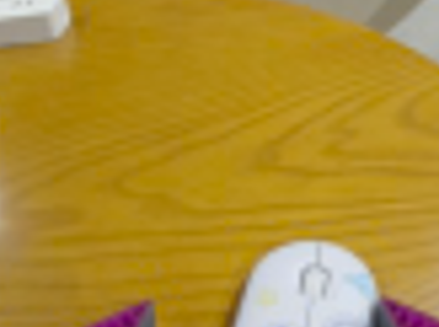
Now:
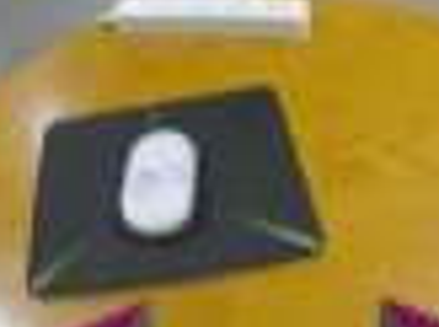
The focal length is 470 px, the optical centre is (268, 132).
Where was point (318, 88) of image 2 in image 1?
[49, 99]
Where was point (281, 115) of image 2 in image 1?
out of view
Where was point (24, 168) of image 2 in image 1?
out of view
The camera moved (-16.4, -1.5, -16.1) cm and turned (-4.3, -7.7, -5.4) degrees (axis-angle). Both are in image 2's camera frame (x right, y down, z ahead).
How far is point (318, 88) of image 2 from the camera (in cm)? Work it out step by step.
In image 1: (49, 99)
Lens distortion: too large to triangulate
Depth by eye ≈ 49.1 cm
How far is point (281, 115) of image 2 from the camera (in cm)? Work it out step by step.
In image 1: out of view, so can't triangulate
Depth by eye ≈ 46.0 cm
